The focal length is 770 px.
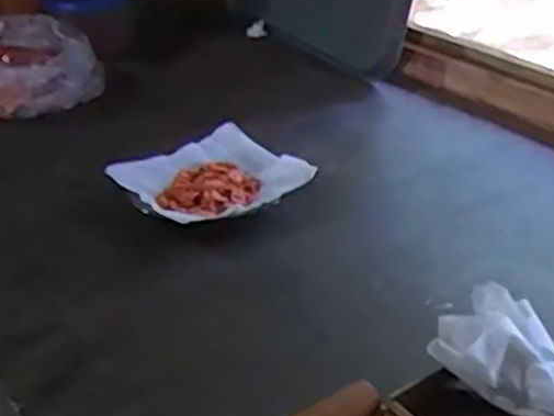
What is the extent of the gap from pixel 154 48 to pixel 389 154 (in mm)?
605

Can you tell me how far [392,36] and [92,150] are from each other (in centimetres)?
50.6

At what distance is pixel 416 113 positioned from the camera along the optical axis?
3.761 ft

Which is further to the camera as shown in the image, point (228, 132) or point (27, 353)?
point (228, 132)

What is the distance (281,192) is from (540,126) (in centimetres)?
46.0

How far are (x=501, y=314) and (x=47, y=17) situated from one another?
0.91 metres

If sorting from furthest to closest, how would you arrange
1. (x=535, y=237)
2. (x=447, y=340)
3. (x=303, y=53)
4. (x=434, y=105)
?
(x=303, y=53) > (x=434, y=105) > (x=535, y=237) > (x=447, y=340)

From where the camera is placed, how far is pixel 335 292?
741mm

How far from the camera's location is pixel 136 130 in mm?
1026

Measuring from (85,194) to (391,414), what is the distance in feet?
1.68

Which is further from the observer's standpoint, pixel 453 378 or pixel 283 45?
pixel 283 45

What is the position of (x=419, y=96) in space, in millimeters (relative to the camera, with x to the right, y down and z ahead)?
(220, -172, 1209)

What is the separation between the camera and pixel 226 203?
34.36 inches

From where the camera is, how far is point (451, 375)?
599mm

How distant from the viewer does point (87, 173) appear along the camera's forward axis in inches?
38.13

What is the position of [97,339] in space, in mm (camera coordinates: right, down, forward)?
(-155, 114, 660)

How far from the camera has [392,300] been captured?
74.0 centimetres

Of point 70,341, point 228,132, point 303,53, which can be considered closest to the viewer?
point 70,341

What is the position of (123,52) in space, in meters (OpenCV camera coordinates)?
(-0.274, -0.276, 1.408)

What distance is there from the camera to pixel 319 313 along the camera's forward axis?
2.325 feet

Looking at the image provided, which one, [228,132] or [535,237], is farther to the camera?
[228,132]

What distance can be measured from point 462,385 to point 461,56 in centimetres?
71.0

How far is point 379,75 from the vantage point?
120.8 centimetres
